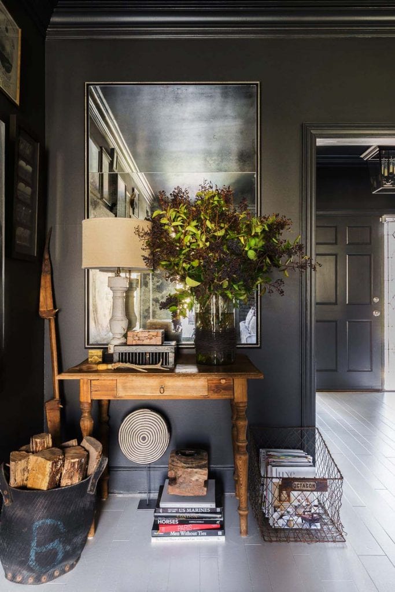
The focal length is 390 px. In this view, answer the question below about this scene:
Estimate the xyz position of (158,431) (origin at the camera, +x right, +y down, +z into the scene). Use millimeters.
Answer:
(-229, 791, 2262)

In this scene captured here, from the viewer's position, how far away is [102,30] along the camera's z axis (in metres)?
2.46

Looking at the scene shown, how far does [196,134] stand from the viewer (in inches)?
96.6

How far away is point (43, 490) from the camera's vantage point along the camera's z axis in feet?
5.37

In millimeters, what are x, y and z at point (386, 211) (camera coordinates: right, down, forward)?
(2379, -1062, 4891)

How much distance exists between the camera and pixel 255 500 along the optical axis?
7.13 feet

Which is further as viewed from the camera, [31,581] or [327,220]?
[327,220]

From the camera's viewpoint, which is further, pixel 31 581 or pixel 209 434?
pixel 209 434

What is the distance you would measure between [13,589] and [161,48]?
9.84ft

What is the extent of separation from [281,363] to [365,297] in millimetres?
2965

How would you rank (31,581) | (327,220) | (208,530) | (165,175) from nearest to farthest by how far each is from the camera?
1. (31,581)
2. (208,530)
3. (165,175)
4. (327,220)

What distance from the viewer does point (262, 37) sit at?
2.47 m

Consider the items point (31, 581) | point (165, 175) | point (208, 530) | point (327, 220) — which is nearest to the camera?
point (31, 581)

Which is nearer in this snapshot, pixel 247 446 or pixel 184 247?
pixel 184 247

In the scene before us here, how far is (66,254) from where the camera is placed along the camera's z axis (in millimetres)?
2484

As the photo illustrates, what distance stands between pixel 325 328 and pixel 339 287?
0.56m

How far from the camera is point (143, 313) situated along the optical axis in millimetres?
2469

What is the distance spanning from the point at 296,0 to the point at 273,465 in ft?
9.03

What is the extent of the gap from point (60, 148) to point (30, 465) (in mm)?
1869

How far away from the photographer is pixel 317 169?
488cm

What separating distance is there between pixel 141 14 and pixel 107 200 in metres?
1.17

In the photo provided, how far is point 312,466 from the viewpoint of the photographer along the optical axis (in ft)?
7.11

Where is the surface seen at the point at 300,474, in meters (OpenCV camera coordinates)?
(0.57, 0.99, 2.15)
